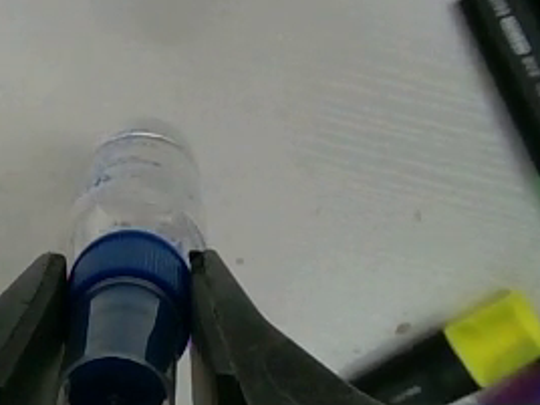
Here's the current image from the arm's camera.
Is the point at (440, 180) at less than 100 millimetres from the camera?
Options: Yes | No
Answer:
No
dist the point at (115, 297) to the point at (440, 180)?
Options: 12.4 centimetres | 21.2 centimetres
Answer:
21.2 centimetres
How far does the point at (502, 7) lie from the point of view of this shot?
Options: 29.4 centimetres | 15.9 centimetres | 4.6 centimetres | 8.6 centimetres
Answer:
29.4 centimetres
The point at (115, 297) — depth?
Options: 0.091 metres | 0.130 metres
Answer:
0.130 metres
